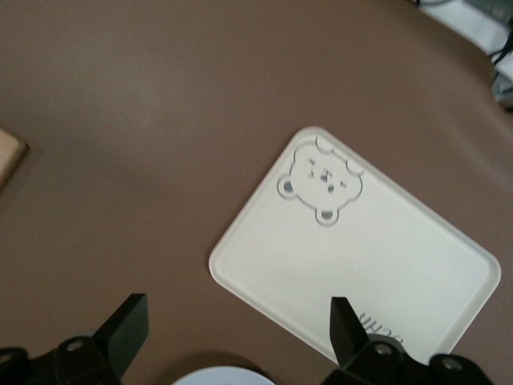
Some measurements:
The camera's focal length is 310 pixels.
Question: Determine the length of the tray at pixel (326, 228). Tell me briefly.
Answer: The object referred to as the tray at pixel (326, 228) is roughly 15.2 in long.

